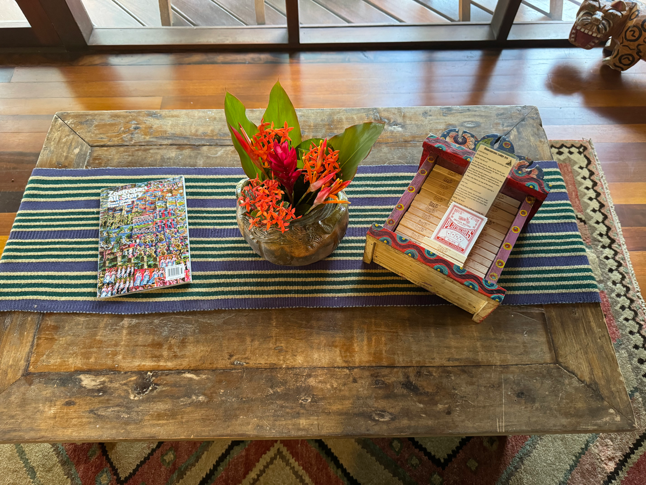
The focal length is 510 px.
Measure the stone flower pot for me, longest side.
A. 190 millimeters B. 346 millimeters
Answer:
A
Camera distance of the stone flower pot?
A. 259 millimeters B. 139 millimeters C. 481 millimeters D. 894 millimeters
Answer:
D
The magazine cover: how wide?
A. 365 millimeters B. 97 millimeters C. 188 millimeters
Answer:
C
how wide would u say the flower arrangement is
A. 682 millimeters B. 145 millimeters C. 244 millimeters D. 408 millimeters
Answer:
C
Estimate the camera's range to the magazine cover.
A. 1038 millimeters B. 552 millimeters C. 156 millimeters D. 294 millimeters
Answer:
A
